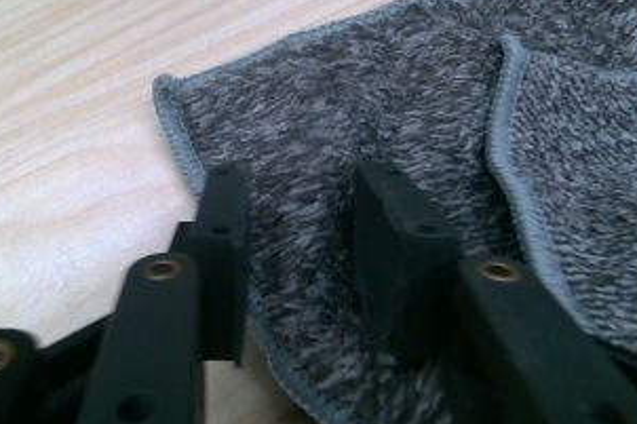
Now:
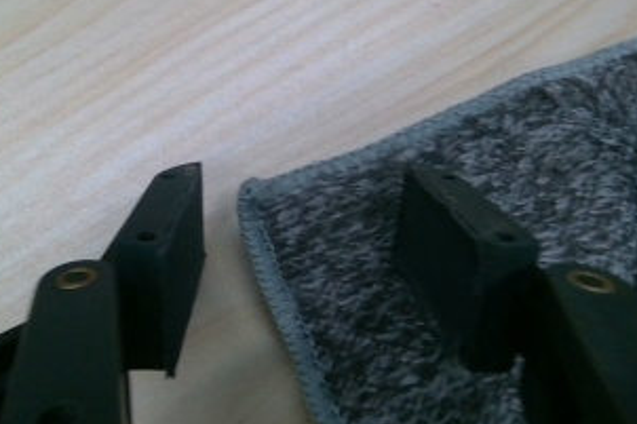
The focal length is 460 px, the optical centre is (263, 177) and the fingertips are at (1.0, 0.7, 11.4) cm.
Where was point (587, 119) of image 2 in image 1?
[452, 25]
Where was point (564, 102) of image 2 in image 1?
[433, 13]
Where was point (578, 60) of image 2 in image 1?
out of view
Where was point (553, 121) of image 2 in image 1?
[424, 28]
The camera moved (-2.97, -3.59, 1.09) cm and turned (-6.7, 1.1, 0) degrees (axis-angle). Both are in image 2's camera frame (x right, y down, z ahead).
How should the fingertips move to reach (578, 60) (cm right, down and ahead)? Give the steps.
Same point in image 1: out of view, so can't triangulate
Depth by eye ≈ 12.6 cm
Right of the camera = (x − centre x) × depth ÷ focal length = (578 − 263) × 12.6 ÷ 460 = 8.6 cm
Down from the camera = (y − centre y) × depth ÷ focal length = (60 − 177) × 12.6 ÷ 460 = -3.2 cm
From the fingertips = (right, down, depth) − fingertips = (8.6, -3.2, 12.6) − (1.0, 0.7, 11.4) = (7.6, -3.9, 1.2) cm
Between the fingers? no
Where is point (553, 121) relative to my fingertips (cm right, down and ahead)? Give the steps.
Same point in image 1: (424, 28)
Lens distortion: small
Corrected for the turn = (424, 28) rotated by (6.7, -1.1, 0) degrees = (421, -33)
Shift in y = -33 − 121 = -154 px
Pixels from centre = -33 − 177 = -210 px
Depth = (focal length × move down − pixels from centre × move ahead) ÷ shift = (460 × (-3.59) − (-210) × 1.09) ÷ (-154) = (-1651.4 − (-228.9)) ÷ (-154) = -1422.5 ÷ (-154) = 9.2 cm
Right of the camera = (x − centre x) × depth ÷ focal length = (553 − 263) × 9.2 ÷ 460 = 5.8 cm
Down from the camera = (y − centre y) × depth ÷ focal length = (121 − 177) × 9.2 ÷ 460 = -1.1 cm
From the fingertips = (right, down, depth) − fingertips = (5.8, -1.1, 9.2) − (1.0, 0.7, 11.4) = (4.8, -1.8, -2.2) cm
Between the fingers? no
